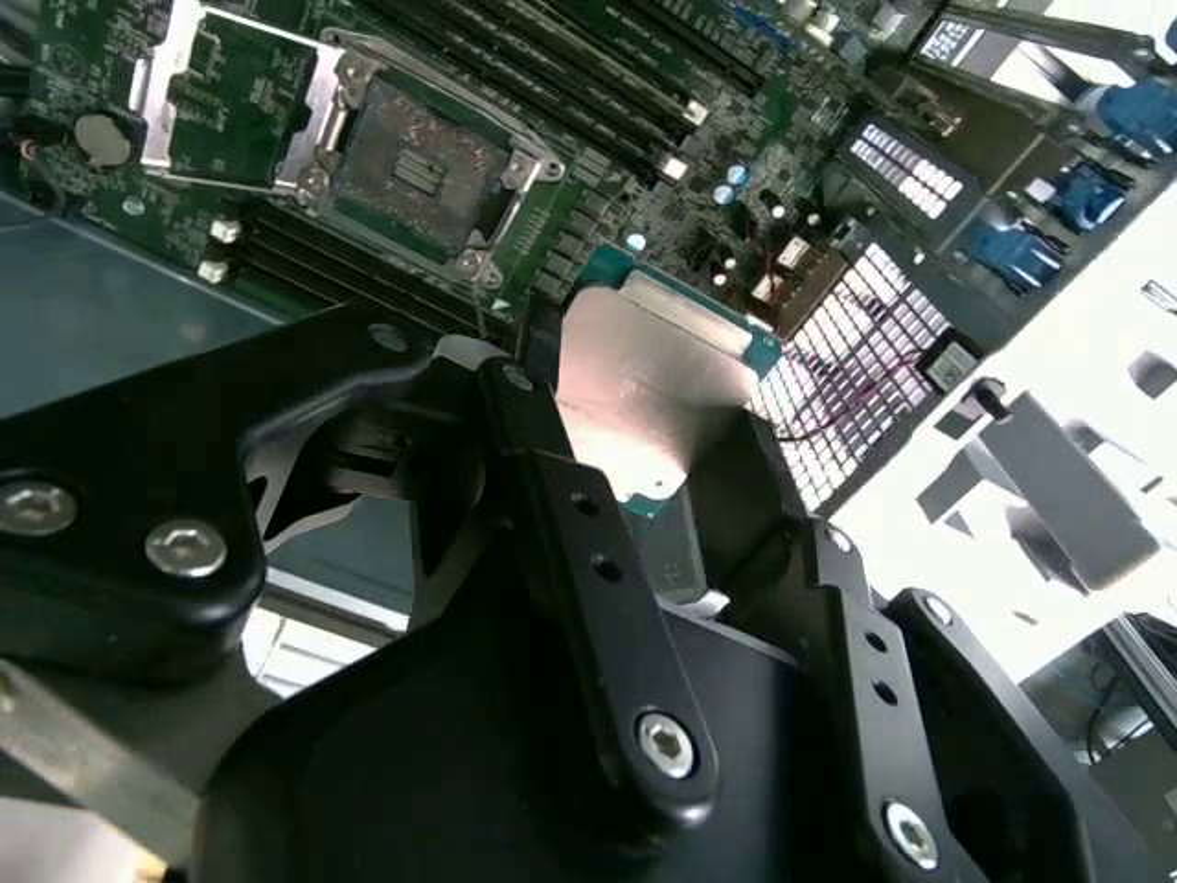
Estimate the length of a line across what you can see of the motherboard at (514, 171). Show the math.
Physical span ≈ 31.7 cm
Endpoints: (50, 171), (819, 171)
Span in pixels = 819 − 50 = 769 px
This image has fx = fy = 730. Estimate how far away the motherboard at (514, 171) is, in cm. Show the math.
Distance = focal length × physical span / span in pixels = 730 × 31.7 / 769 = 30.1 cm
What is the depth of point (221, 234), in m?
0.295
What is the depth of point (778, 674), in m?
0.087
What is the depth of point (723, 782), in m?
0.069
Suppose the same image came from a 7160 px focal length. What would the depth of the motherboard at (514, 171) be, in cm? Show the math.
Distance = focal length × physical span / span in pixels = 7160 × 31.7 / 769 = 295.2 cm
